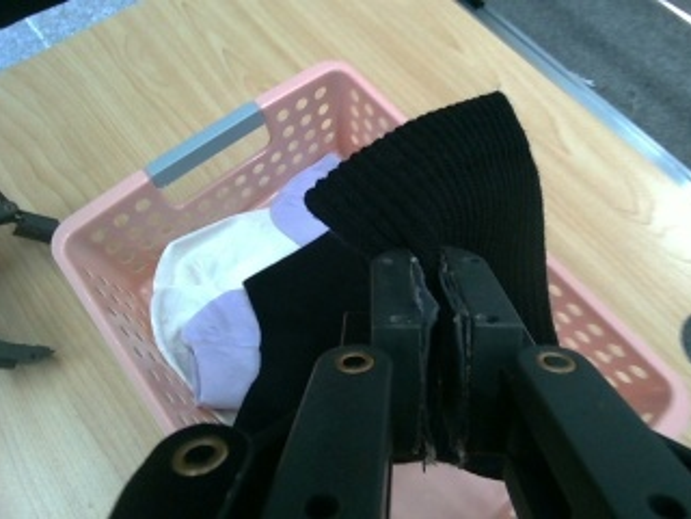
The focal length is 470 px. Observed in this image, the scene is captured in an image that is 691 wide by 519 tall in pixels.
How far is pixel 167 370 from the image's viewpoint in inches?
10.96

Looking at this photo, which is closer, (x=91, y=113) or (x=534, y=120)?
(x=534, y=120)

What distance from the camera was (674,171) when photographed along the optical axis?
1016 millimetres

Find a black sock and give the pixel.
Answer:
(445, 204)

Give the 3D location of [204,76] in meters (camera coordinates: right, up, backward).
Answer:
(-0.122, 0.159, -0.418)

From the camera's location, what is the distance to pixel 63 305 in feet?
1.14

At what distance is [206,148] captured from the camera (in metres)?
0.30

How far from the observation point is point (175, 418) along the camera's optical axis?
0.24 m

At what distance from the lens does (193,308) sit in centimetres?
32.4

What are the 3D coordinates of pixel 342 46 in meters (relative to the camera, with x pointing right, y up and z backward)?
(-0.002, 0.191, -0.421)

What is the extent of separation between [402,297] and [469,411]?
2.3 cm

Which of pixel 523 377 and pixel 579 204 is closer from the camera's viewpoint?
pixel 523 377

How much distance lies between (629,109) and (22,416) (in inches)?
49.95

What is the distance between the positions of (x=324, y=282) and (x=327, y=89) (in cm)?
13.1

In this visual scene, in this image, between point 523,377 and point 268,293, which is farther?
point 268,293

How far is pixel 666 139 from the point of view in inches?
41.24

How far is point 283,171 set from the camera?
357 mm

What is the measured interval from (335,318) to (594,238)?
20.4 centimetres
